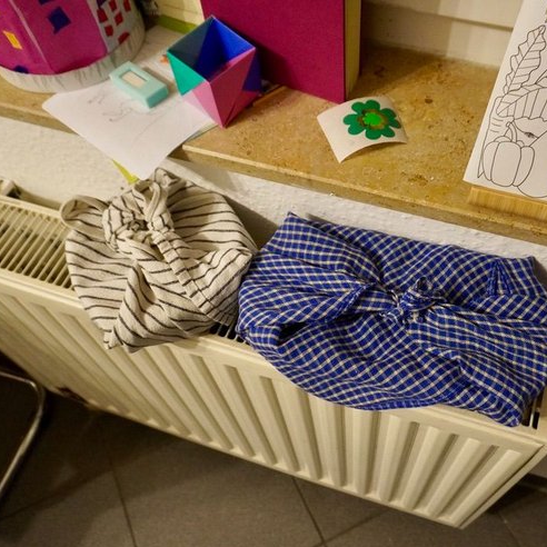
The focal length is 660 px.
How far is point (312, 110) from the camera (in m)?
0.740
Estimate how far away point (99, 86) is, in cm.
76.3
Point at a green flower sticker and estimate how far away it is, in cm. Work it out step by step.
Pixel: (371, 120)
Edges: (341, 119), (400, 125)
Span in pixels = sqrt((400 - 341)^2 + (125 - 119)^2) = 59 px
Physical span: about 6.5 cm
Depth = focal length * physical span / span in pixels = 660 * 6.5 / 59 = 72.7 cm
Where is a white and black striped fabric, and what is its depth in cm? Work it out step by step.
Pixel: (156, 261)
Edges: (67, 259), (249, 261)
Span in pixels = sqrt((249 - 67)^2 + (261 - 259)^2) = 182 px
Physical span: about 20.9 cm
Depth = focal length * physical span / span in pixels = 660 * 20.9 / 182 = 75.8 cm
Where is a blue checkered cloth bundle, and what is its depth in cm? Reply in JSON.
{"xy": [401, 321], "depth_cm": 70.0}
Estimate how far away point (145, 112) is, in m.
0.739
